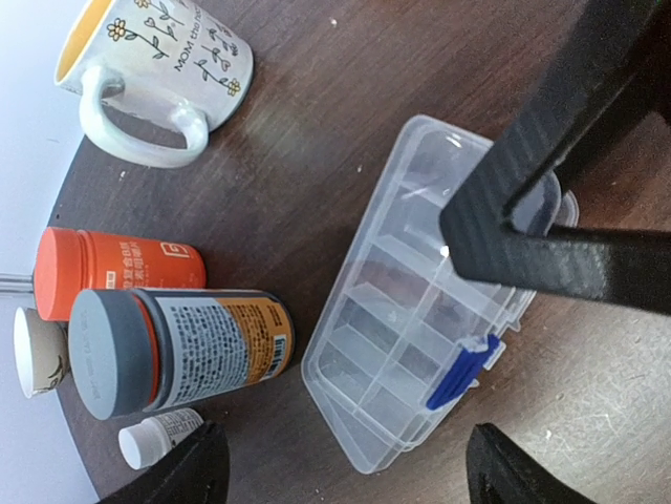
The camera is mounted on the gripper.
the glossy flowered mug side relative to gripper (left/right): left
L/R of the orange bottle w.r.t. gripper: left
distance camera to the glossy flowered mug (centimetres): 15.8
